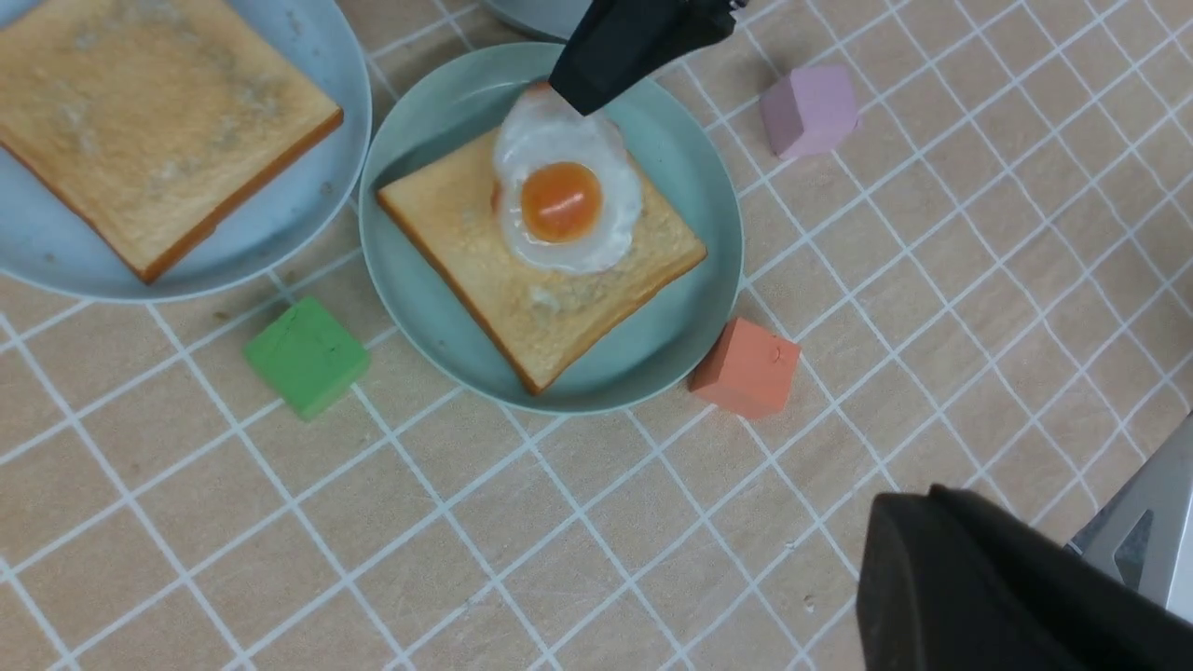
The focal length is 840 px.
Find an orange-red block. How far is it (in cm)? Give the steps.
Location: (745, 369)
Endpoints: (709, 352), (790, 390)
Apparent size = sqrt((790 - 709)^2 + (390 - 352)^2) = 89 px
True size: about 4.2 cm
Depth = focal length * true size / apparent size = 840 * 4.2 / 89 = 39.6 cm
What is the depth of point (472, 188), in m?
0.393
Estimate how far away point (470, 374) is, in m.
0.385
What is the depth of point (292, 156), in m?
0.383
